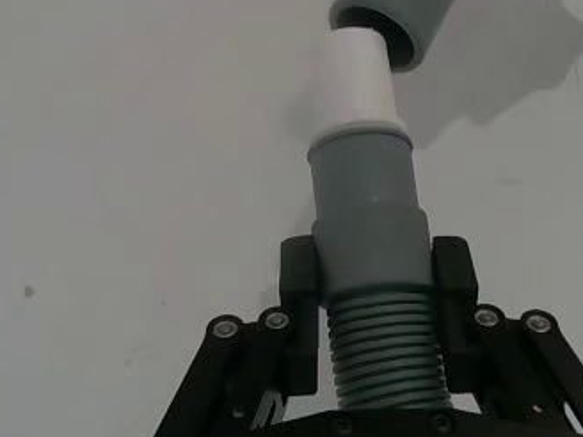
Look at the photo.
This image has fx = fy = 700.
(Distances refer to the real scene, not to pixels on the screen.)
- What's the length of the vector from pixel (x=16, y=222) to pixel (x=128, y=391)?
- Roughly 121 mm
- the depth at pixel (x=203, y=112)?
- Roughly 374 mm
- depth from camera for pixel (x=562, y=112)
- Roughly 296 mm
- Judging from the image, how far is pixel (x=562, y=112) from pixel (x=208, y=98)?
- Roughly 183 mm
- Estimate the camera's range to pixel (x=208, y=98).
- Roughly 378 mm
